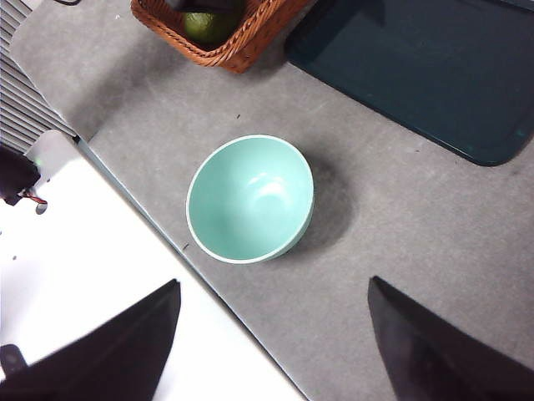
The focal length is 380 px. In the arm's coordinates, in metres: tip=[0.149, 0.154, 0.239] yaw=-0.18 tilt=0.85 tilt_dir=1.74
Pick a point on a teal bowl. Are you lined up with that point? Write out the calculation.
Teal bowl: at (250, 199)
Spot straight below the gripper: (369, 337)
Error right in the image ≈ -0.105 m
Error up in the image ≈ 0.134 m
Image right, in the arm's axes = (cos(yaw), sin(yaw)) = (cos(-0.18), sin(-0.18)) = (0.984, -0.179)
Image up, in the arm's axes = (-sin(yaw), cos(yaw)) = (0.179, 0.984)
Move = error right × image right + error up × image up = -0.105 × (0.984, -0.179) + 0.134 × (0.179, 0.984) = (-0.079, 0.151) m
Target = tip + move = (0.149, 0.154) + (-0.079, 0.151) = (0.070, 0.305) m
Distance to move = √((-0.079)² + 0.151²) = 0.170 m
Lined up (within 0.02 m)? 0.170 ≥ 0.02, so no
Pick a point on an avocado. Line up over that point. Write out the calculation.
Avocado: at (208, 25)
Spot straight below the gripper: (369, 337)
Error right in the image ≈ -0.145 m
Error up in the image ≈ 0.345 m
Image right, in the arm's axes = (cos(yaw), sin(yaw)) = (cos(-0.18), sin(-0.18)) = (0.984, -0.179)
Image up, in the arm's axes = (-sin(yaw), cos(yaw)) = (0.179, 0.984)
Move = error right × image right + error up × image up = -0.145 × (0.984, -0.179) + 0.345 × (0.179, 0.984) = (-0.081, 0.365) m
Target = tip + move = (0.149, 0.154) + (-0.081, 0.365) = (0.068, 0.519) m
Distance to move = √((-0.081)² + 0.365²) = 0.374 m
Lined up to begin with (within 0.02 m)? 0.374 ≥ 0.02, so no
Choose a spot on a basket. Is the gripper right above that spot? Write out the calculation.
Basket: at (242, 38)
Spot straight below the gripper: (369, 337)
Error right in the image ≈ -0.089 m
Error up in the image ≈ 0.285 m
Image right, in the arm's axes = (cos(yaw), sin(yaw)) = (cos(-0.18), sin(-0.18)) = (0.984, -0.179)
Image up, in the arm's axes = (-sin(yaw), cos(yaw)) = (0.179, 0.984)
Move = error right × image right + error up × image up = -0.089 × (0.984, -0.179) + 0.285 × (0.179, 0.984) = (-0.037, 0.296) m
Target = tip + move = (0.149, 0.154) + (-0.037, 0.296) = (0.112, 0.450) m
Distance to move = √((-0.037)² + 0.296²) = 0.298 m
Lined up (within 0.02 m)? 0.298 ≥ 0.02, so no
